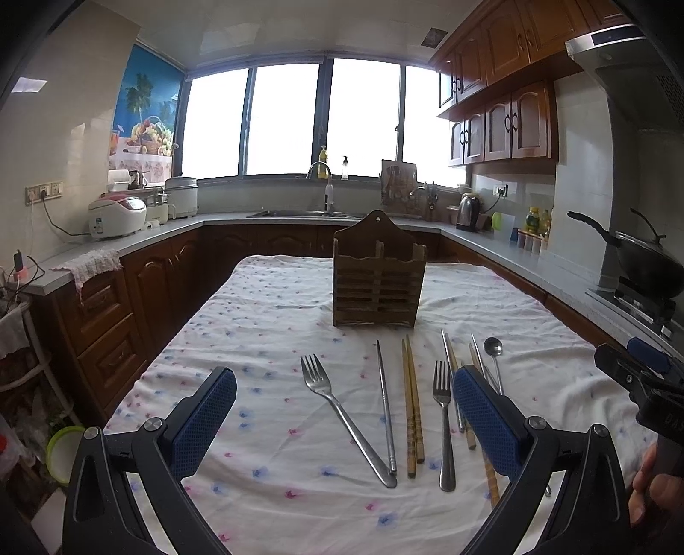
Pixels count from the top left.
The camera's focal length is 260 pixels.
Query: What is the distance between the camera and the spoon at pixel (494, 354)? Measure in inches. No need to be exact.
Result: 14 inches
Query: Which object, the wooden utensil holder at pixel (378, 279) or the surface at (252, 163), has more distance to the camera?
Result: the surface at (252, 163)
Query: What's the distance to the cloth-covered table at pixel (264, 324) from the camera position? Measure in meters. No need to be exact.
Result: 0.41 meters
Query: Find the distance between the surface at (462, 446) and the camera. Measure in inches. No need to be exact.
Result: 8 inches
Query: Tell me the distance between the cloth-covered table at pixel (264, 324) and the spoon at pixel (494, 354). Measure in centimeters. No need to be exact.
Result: 37 centimeters
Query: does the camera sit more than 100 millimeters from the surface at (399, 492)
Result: yep
